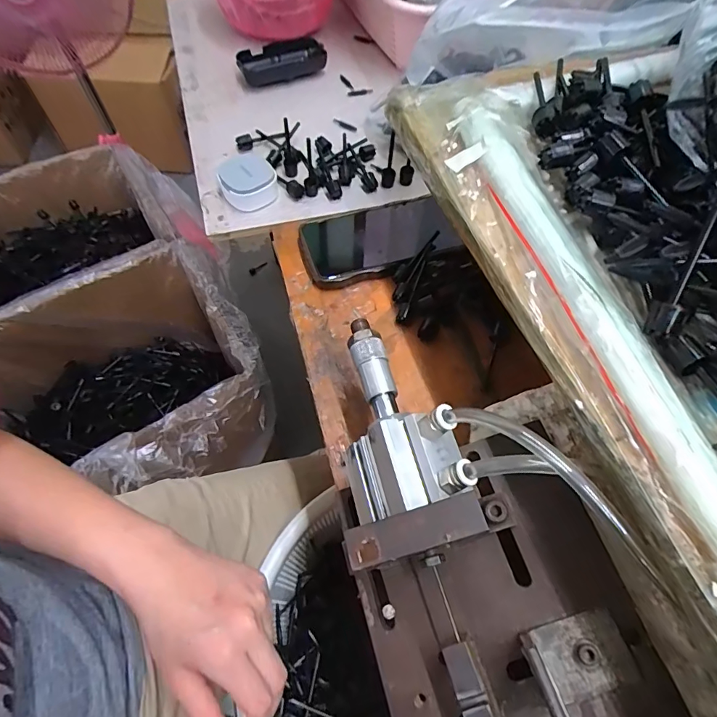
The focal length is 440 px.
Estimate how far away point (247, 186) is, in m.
0.45
